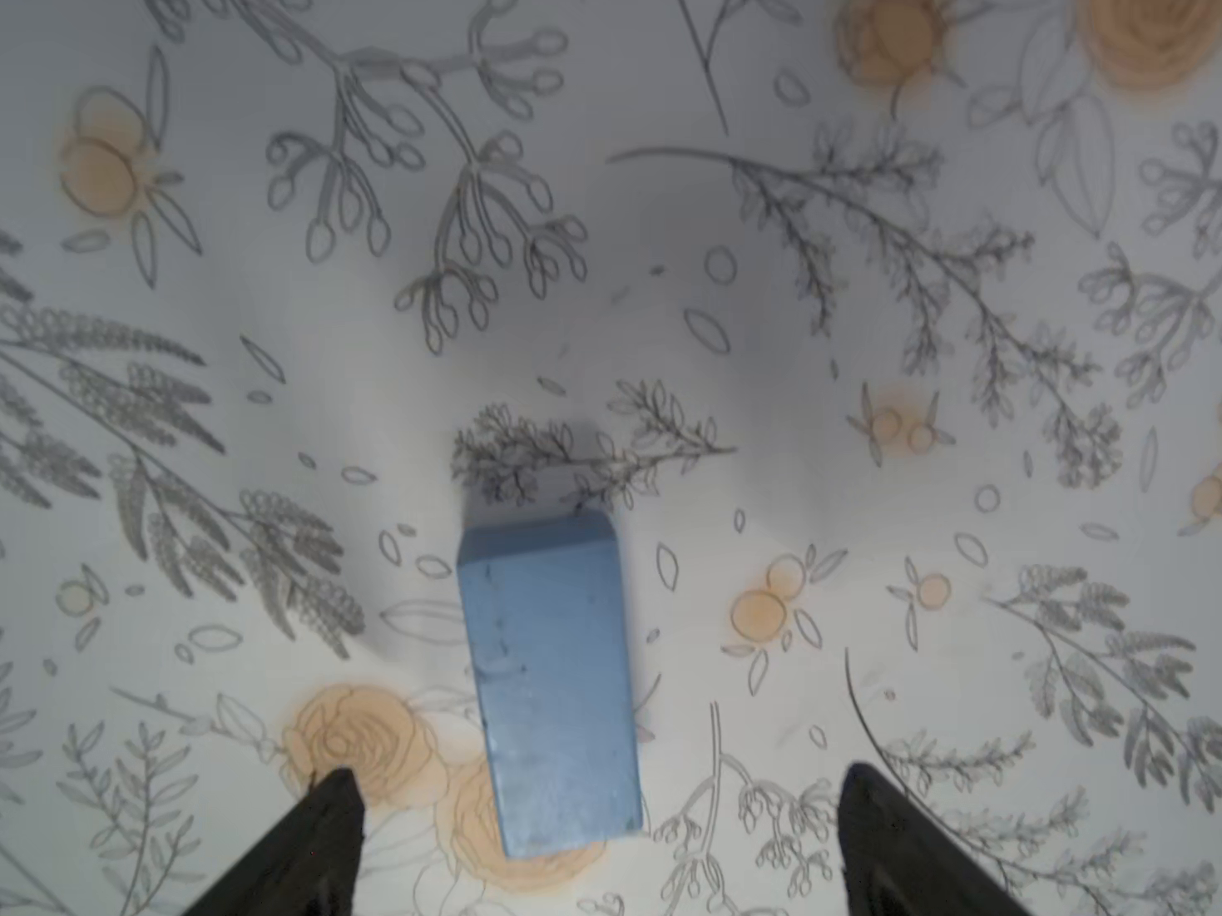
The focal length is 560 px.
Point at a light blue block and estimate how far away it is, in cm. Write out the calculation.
Location: (537, 572)
Opposite edges: (532, 524), (580, 845)
Span in pixels = √((580 - 532)² + (845 - 524)²) = 325 px
Real span ≈ 6.2 cm
Distance from the camera = focal length · real span / span in pixels = 560 · 6.2 / 325 = 10.7 cm
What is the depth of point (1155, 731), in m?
0.15
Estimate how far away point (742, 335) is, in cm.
10.9
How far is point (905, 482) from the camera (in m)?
0.12
